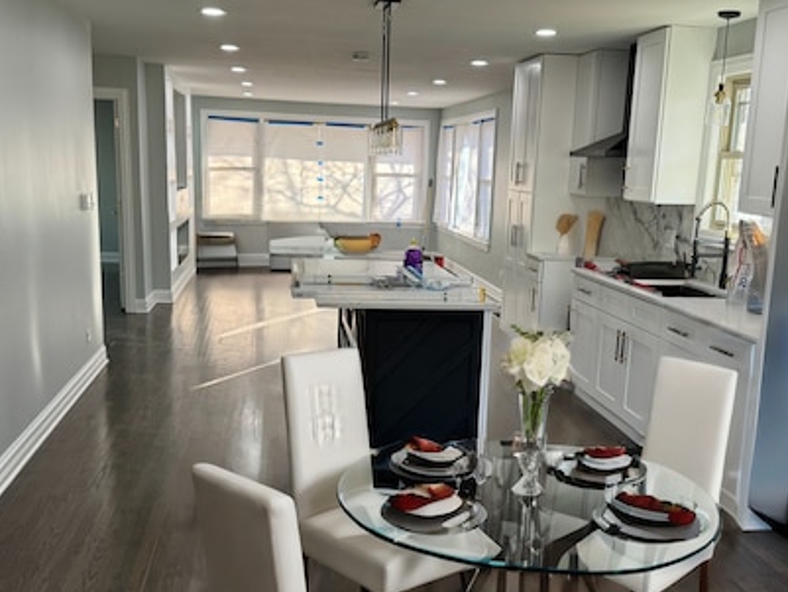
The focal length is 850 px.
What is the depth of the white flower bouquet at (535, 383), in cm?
228.5
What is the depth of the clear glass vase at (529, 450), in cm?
241.8
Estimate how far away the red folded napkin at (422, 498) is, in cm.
224.2
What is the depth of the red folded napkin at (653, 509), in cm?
221.3
